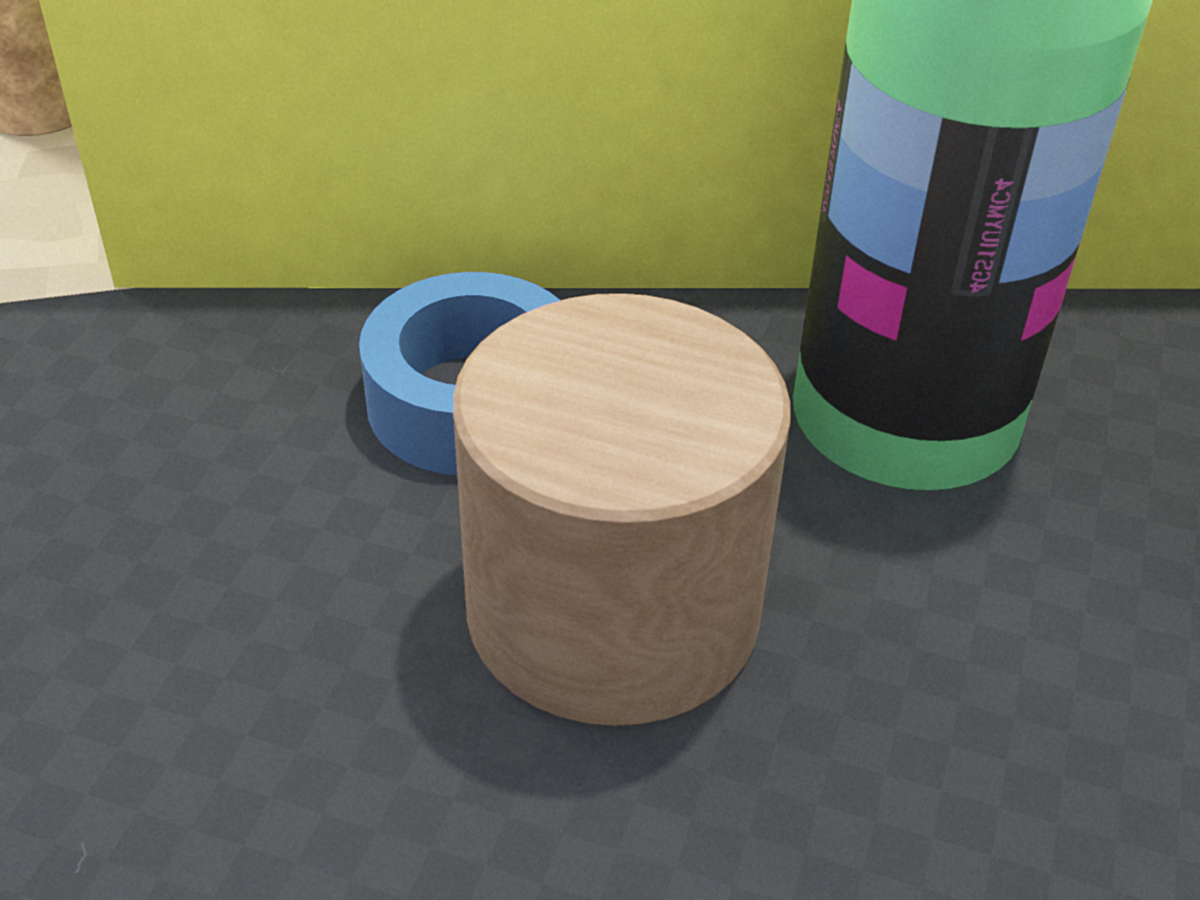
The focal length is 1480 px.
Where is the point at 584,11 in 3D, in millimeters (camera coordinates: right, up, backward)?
(-3, 96, -325)

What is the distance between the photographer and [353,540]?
1.032 ft

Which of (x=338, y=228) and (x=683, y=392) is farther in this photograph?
(x=338, y=228)

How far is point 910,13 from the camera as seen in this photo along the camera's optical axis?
26.0 centimetres

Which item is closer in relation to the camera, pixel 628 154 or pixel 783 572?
pixel 783 572

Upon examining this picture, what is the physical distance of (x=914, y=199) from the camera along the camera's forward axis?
0.919 ft

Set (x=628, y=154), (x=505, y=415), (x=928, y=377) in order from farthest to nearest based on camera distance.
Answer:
(x=628, y=154) → (x=928, y=377) → (x=505, y=415)

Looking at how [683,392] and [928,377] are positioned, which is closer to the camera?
[683,392]

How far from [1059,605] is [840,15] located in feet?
0.45

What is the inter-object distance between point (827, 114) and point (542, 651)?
15.1 centimetres

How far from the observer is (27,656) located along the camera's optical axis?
0.29m

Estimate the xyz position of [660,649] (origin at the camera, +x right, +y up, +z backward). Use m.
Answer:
(0.011, -0.036, -0.266)

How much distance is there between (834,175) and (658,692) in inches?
4.30

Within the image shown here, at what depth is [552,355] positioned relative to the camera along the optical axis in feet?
0.88

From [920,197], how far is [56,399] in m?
0.20

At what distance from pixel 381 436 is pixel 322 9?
0.10 m

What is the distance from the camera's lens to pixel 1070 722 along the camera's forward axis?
11.19 inches

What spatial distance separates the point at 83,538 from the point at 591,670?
4.67 inches

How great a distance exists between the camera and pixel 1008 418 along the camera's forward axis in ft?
1.05

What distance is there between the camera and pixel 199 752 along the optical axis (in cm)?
27.5

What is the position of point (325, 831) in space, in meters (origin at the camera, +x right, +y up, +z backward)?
(-0.049, -0.068, -0.264)

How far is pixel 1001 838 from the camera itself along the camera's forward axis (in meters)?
0.27

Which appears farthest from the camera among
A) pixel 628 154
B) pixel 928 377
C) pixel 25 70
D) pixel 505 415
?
pixel 25 70
